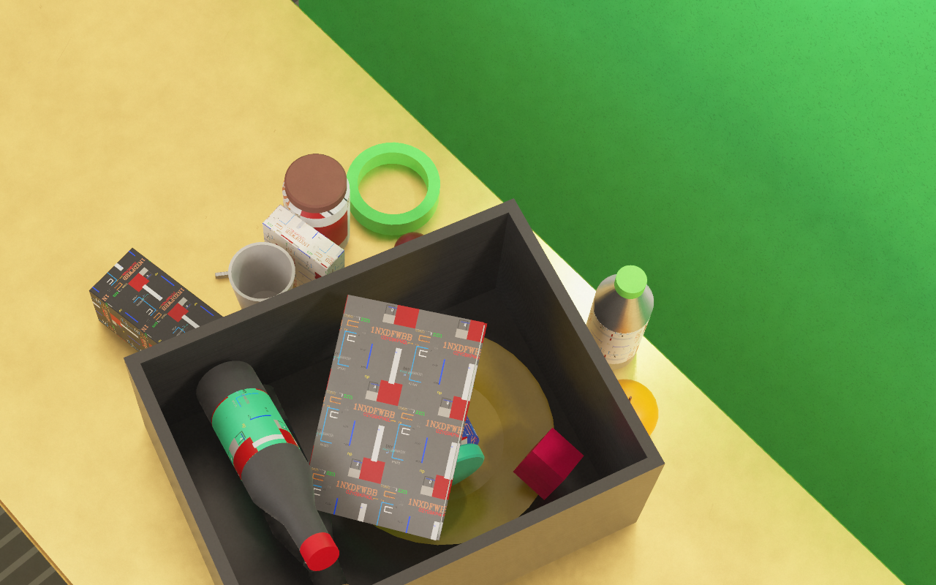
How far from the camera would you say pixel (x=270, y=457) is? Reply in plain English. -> The distance between the lens and pixel (x=270, y=457) is 1.48 m.
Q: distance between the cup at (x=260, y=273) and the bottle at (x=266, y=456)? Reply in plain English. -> Between the cup at (x=260, y=273) and the bottle at (x=266, y=456), the distance is 0.27 m.
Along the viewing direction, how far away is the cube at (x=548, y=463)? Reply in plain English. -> The estimated depth of the cube at (x=548, y=463) from the camera is 1.57 m.
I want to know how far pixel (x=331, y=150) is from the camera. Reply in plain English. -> From the viewpoint of this photo, pixel (x=331, y=150) is 1.80 m away.
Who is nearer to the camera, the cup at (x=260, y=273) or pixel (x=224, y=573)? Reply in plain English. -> The nearer to the camera, of the cup at (x=260, y=273) and pixel (x=224, y=573), is pixel (x=224, y=573).
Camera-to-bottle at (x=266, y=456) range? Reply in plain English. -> The camera sees the bottle at (x=266, y=456) at a depth of 1.48 m.
